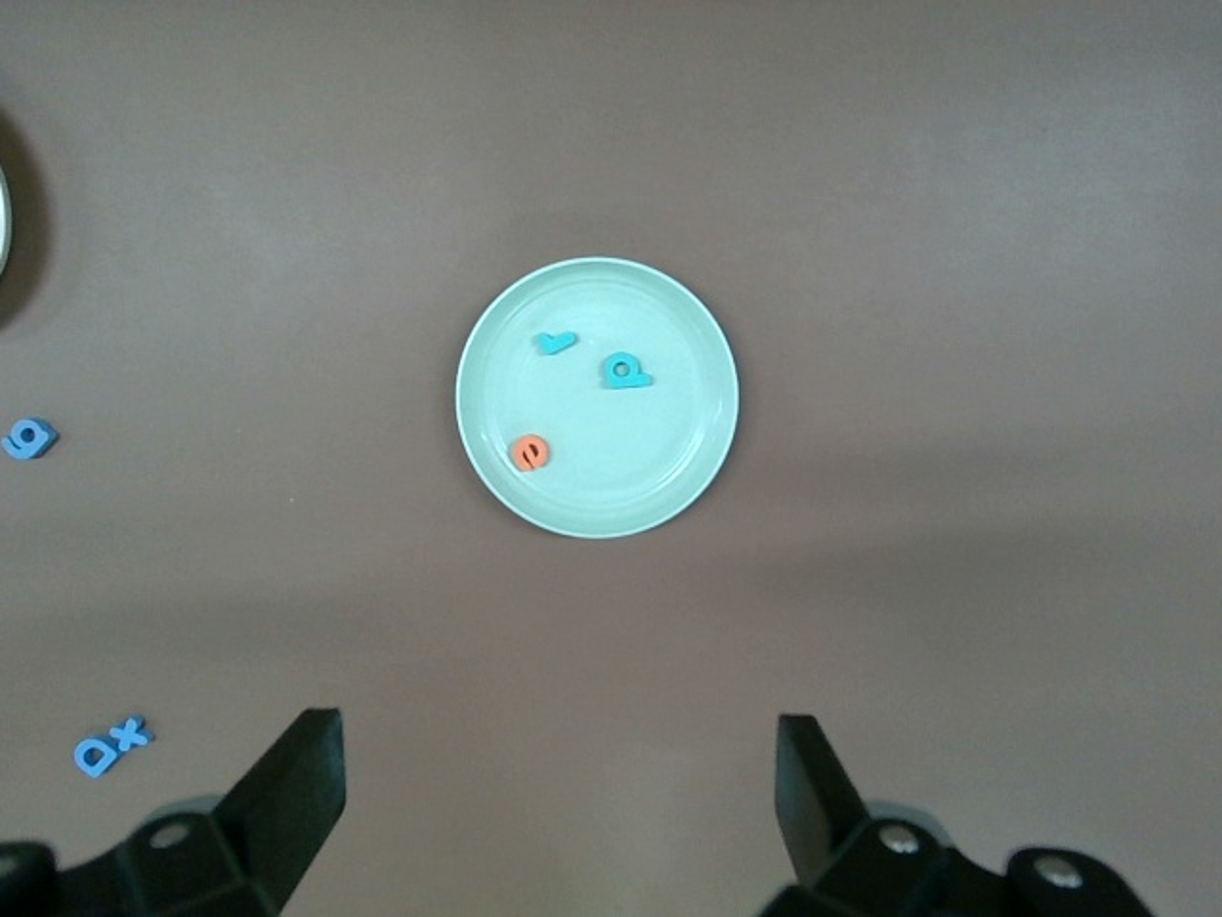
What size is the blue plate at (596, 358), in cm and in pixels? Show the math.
True size: about 19.7 cm
Edge pixels: (457, 398), (737, 398)
Size in the image = 737 - 457 = 280 px
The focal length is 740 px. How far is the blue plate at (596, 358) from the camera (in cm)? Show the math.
Depth = focal length * true size / size in the image = 740 * 19.7 / 280 = 52.1 cm
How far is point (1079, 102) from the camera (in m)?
0.504
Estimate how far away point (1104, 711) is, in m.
0.588
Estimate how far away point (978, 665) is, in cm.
58.1
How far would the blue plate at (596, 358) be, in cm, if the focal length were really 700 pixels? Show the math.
Depth = focal length * true size / size in the image = 700 * 19.7 / 280 = 49.2 cm
